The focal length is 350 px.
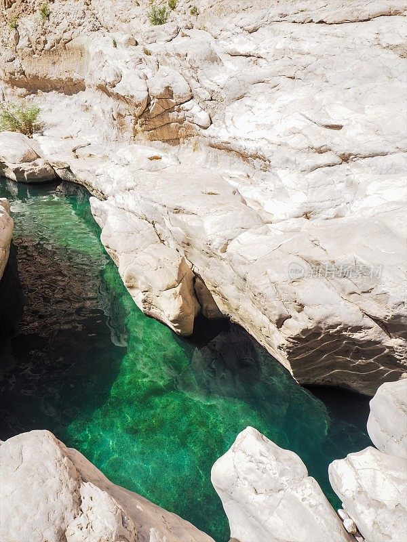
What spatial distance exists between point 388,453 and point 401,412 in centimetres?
58

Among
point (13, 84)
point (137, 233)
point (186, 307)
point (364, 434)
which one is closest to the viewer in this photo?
point (364, 434)

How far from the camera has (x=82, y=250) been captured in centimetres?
1121

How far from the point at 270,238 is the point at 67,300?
18.0 feet

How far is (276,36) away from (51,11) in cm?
1473

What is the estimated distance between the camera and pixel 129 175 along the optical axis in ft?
33.5

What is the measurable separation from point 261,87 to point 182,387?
8.75 meters

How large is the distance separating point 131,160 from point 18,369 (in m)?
7.01

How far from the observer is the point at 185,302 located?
7496mm

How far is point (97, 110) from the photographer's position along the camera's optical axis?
654 inches

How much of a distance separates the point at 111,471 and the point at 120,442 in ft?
1.54

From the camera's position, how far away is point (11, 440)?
11.5ft

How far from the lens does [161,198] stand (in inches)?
327

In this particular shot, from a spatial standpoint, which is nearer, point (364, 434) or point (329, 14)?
point (364, 434)

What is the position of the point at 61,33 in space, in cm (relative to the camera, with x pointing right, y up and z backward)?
(-749, 1253, -1850)

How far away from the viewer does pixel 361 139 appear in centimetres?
773

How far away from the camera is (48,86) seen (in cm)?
2042

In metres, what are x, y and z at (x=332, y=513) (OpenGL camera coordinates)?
(1.33, -2.50, -3.61)

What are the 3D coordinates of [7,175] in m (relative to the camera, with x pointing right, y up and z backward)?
(-9.15, 4.45, -16.41)

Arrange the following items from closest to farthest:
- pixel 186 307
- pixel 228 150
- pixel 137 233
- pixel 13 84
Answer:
pixel 186 307, pixel 137 233, pixel 228 150, pixel 13 84

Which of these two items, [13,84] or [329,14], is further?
[13,84]

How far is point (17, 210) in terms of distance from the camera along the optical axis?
13.7 metres
